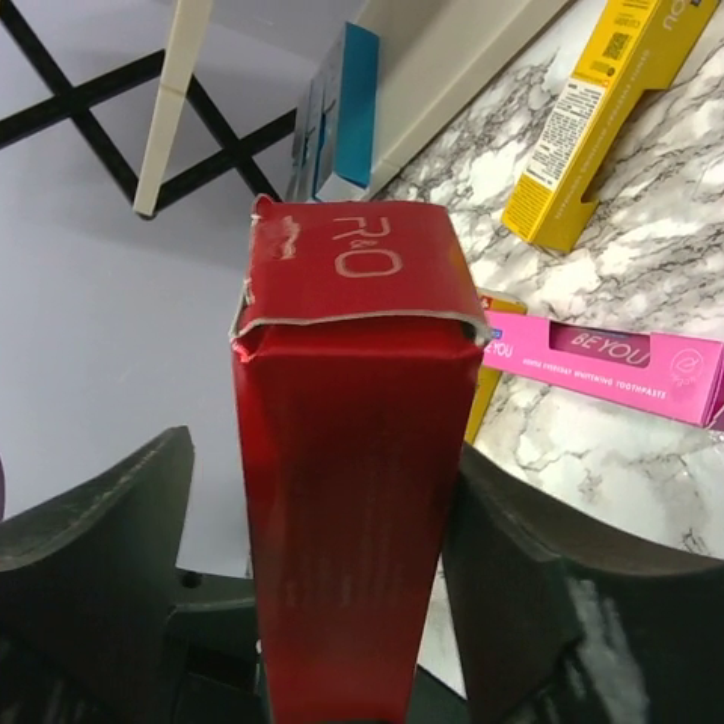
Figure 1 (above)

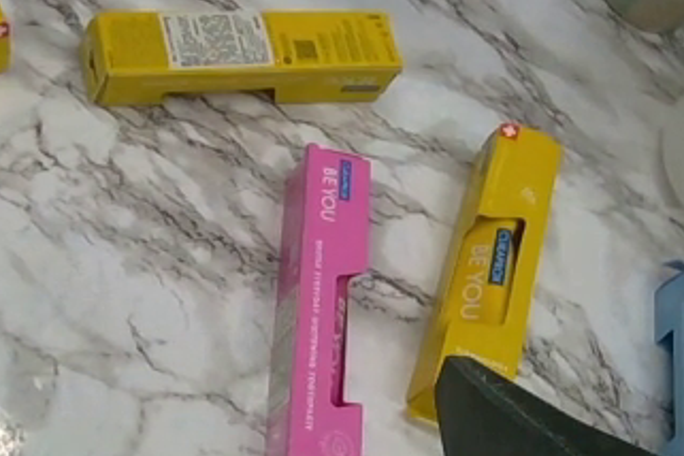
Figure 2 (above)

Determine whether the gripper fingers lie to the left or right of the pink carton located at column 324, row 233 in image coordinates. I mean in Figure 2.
left

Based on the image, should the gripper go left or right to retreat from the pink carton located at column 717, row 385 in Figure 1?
left

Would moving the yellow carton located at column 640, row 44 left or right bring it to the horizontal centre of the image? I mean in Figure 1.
left

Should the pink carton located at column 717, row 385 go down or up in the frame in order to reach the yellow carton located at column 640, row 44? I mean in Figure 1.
up

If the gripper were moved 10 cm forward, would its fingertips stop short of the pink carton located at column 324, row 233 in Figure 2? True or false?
True

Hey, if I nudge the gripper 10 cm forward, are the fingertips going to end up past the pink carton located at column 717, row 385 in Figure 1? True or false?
True

